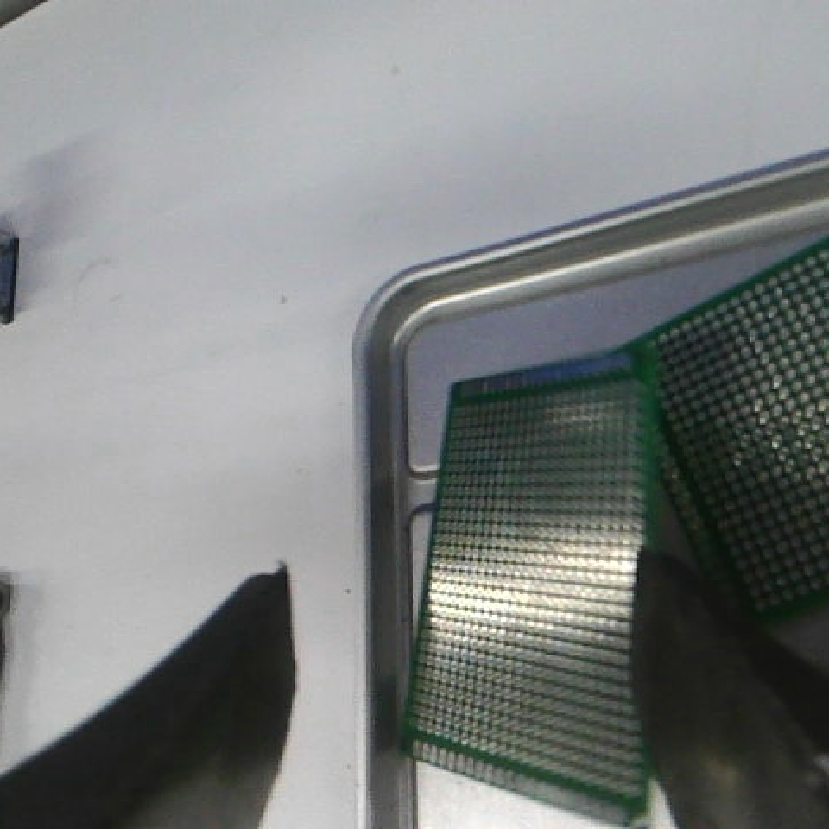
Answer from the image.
Laterally, the grey tray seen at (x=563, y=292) lies away from the gripper tips by 2.3 centimeters right.
From the hand camera's perspective, the grey tray is offset from the gripper centerline by 2.6 centimeters up.
Moving straight along its axis, the tool tip reaches the level of the grey tray after 8.7 centimeters.
